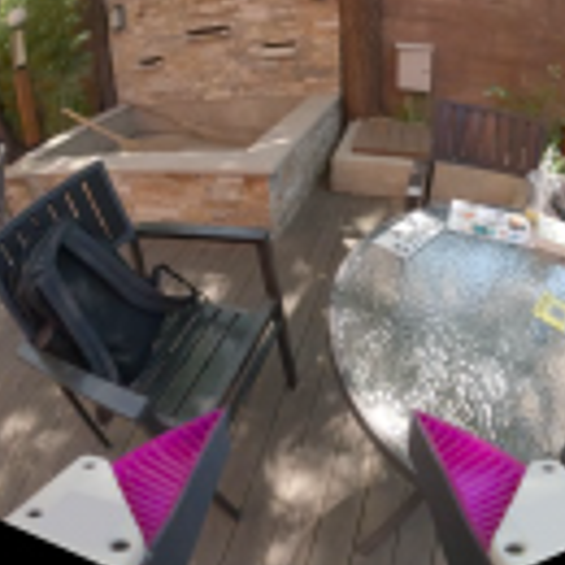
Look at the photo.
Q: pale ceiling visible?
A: No.
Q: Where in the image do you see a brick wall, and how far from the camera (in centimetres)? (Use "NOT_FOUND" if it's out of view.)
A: [245, 10], 287 cm
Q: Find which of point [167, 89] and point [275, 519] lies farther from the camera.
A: point [167, 89]
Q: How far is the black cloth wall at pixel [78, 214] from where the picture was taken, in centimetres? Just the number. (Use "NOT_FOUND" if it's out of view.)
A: NOT_FOUND
